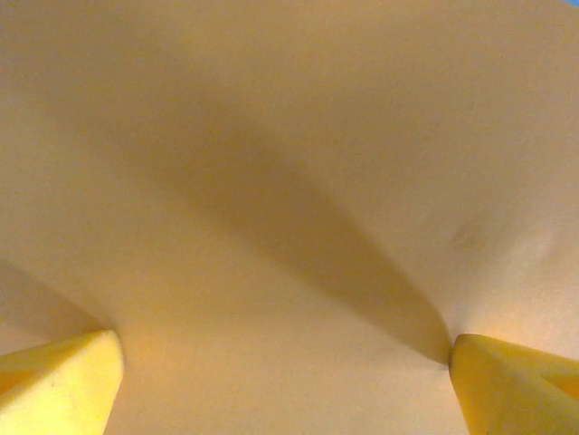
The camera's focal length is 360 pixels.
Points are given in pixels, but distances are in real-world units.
Prompt: What's the as-the-crow-flies distance from pixel 561,399 to pixel 508,287?
Response: roughly 2.9 cm

Prompt: Give me the range from the camera to pixel 508,287.
Response: I'd estimate 8.5 cm.

Prompt: Tell me the distance from the viewpoint to pixel 129,334.
Response: About 9.0 cm from the camera.

